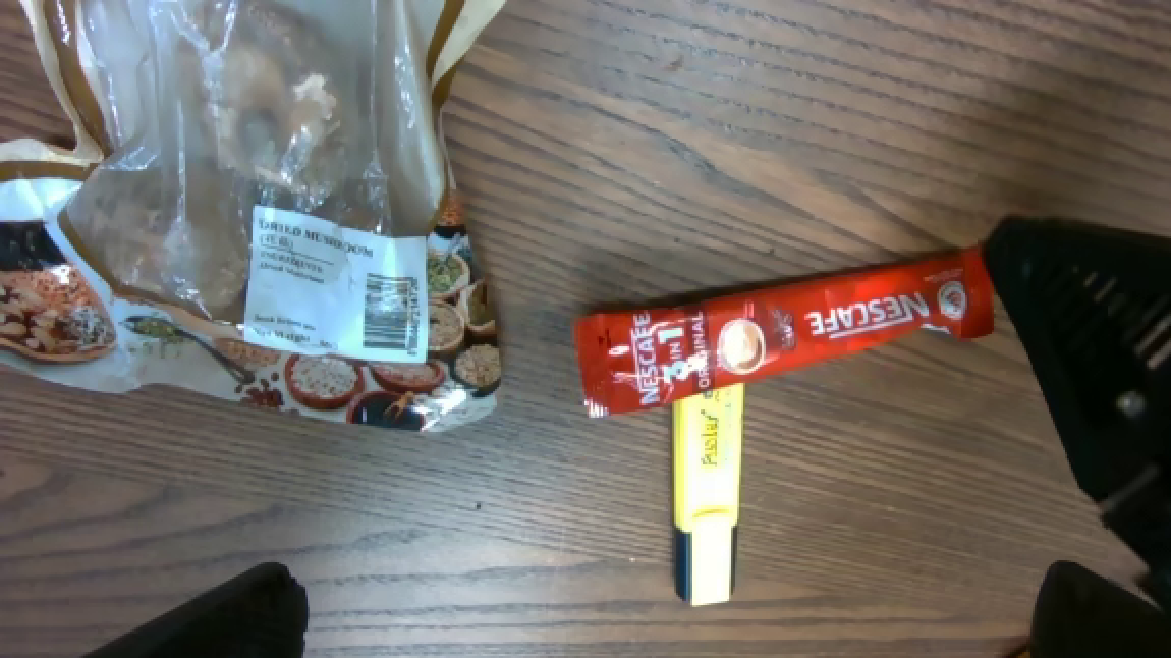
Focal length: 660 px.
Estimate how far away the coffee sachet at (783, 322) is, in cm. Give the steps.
Physical span ≈ 2.9 cm
Edges: (777, 284), (792, 370)
Apparent span = sqrt((792 - 777)^2 + (370 - 284)^2) = 87 px
Distance = focal length * physical span / apparent span = 660 * 2.9 / 87 = 22.0 cm
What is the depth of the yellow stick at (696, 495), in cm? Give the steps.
Physical span ≈ 2.5 cm
Edges: (673, 495), (740, 495)
Apparent span = 740 - 673 = 67 px
Distance = focal length * physical span / apparent span = 660 * 2.5 / 67 = 24.6 cm
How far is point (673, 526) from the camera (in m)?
0.263
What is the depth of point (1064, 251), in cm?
17.6
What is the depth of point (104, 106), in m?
0.165
